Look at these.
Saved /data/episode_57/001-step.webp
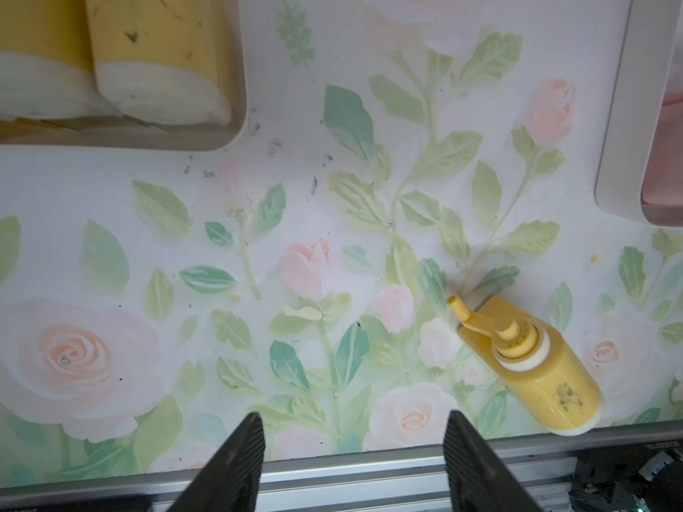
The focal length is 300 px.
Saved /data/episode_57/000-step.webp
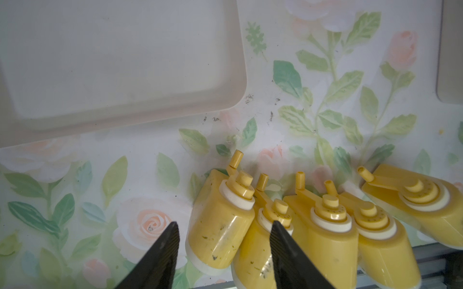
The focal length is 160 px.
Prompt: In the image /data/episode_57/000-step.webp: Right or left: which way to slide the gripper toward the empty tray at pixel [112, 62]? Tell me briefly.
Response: left

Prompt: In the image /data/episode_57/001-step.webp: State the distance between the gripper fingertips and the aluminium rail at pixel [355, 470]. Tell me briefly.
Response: roughly 22.4 centimeters

